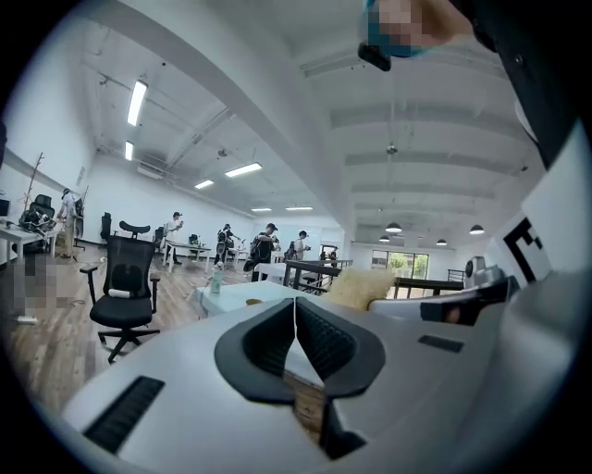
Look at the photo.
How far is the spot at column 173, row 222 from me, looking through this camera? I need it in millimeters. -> 3280 mm
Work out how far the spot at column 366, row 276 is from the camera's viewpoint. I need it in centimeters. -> 14.7 cm
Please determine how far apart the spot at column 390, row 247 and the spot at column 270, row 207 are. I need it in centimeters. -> 573.2 cm
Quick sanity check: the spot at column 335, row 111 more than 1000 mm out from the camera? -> yes
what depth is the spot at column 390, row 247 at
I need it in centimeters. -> 548.8 cm
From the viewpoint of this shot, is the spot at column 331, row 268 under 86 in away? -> yes
